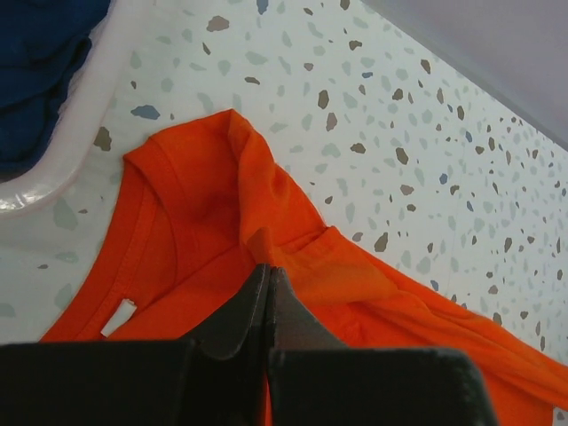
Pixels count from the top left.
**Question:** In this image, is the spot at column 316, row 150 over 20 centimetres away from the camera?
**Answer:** yes

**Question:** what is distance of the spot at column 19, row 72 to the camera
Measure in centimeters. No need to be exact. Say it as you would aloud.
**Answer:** eighteen centimetres

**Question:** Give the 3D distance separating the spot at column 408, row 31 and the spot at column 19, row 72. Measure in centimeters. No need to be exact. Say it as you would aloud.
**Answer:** forty centimetres

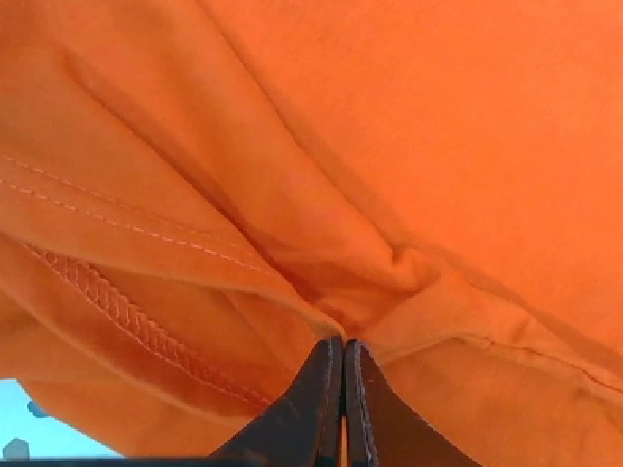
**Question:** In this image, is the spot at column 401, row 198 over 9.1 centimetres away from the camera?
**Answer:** yes

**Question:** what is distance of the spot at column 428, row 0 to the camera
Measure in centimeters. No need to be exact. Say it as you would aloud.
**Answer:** seventeen centimetres

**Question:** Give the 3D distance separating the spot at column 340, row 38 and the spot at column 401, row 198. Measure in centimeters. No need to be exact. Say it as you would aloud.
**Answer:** five centimetres

